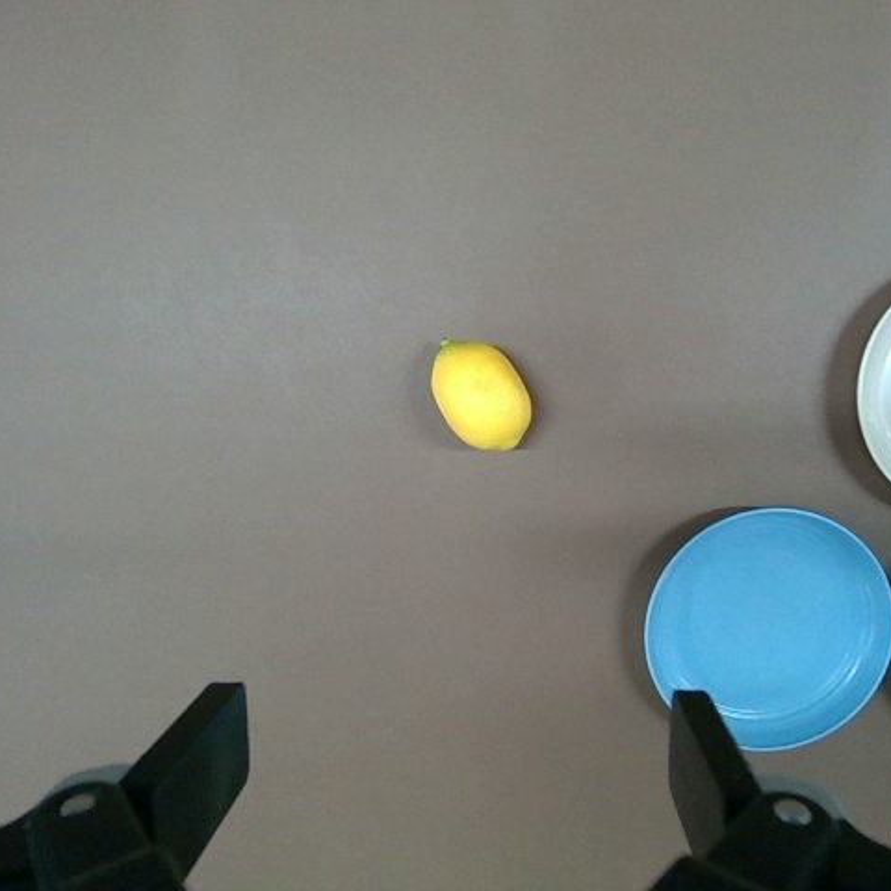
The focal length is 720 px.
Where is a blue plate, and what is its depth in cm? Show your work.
Pixel: (773, 607)
Edges: (670, 564), (877, 688)
Span in pixels = sqrt((877 - 670)^2 + (688 - 564)^2) = 241 px
Physical span: about 19.3 cm
Depth = focal length * physical span / span in pixels = 720 * 19.3 / 241 = 57.7 cm
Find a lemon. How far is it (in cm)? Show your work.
Pixel: (481, 394)
Edges: (480, 344), (480, 448)
Span in pixels = 448 - 344 = 104 px
Physical span: about 7.4 cm
Depth = focal length * physical span / span in pixels = 720 * 7.4 / 104 = 51.2 cm
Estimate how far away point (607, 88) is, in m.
0.53
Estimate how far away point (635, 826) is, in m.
0.60
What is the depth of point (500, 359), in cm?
51.6
